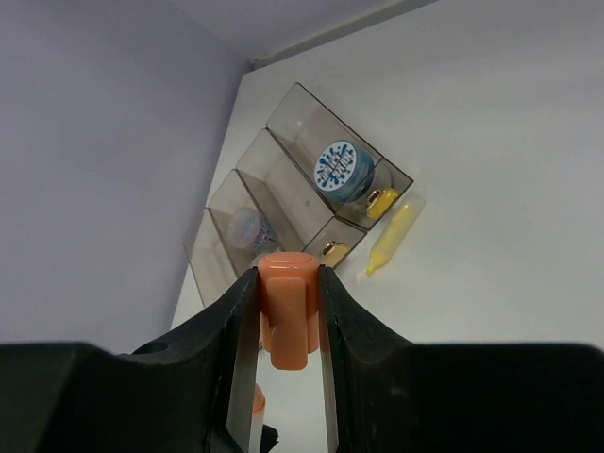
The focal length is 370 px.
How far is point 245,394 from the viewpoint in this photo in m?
0.100

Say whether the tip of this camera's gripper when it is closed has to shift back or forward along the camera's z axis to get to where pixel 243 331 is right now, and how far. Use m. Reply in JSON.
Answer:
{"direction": "back", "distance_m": 0.053}

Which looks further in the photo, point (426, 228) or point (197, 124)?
point (197, 124)

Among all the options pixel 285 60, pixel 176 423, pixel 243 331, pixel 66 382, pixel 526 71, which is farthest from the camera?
pixel 285 60

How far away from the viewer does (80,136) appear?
1.919ft

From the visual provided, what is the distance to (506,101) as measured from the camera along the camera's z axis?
14.58 inches

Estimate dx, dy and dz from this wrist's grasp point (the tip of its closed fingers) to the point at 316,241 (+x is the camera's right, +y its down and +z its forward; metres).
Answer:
(0.019, -0.006, 0.257)

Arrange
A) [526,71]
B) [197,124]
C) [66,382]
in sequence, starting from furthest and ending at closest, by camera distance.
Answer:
[197,124] > [526,71] > [66,382]

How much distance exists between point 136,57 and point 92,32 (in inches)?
2.75

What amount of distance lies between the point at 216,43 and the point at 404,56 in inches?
16.61

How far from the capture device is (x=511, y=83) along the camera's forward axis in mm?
371

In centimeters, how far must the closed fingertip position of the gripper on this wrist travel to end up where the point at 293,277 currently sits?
1.3

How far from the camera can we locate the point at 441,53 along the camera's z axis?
0.442 metres

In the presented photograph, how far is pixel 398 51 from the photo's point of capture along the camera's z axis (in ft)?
1.606

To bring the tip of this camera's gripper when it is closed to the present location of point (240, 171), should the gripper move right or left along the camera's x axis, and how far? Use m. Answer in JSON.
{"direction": "left", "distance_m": 0.091}

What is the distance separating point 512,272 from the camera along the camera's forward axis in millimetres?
323

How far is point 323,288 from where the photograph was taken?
12.0 cm

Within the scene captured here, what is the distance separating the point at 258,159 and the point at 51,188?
0.318 meters

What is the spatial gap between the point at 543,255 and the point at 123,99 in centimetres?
64.2

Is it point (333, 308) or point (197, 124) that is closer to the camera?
point (333, 308)

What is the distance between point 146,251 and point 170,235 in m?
0.052

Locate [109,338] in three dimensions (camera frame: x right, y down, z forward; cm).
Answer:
(-33.5, 18.9, 63.9)

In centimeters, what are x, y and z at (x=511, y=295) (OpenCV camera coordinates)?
(17.9, 5.7, 31.8)

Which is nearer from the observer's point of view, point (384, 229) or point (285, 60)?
point (384, 229)

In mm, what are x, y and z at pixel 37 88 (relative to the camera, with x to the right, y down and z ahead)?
(-391, -207, 541)

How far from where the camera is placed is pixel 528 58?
36.8cm

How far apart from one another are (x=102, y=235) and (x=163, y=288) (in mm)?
149
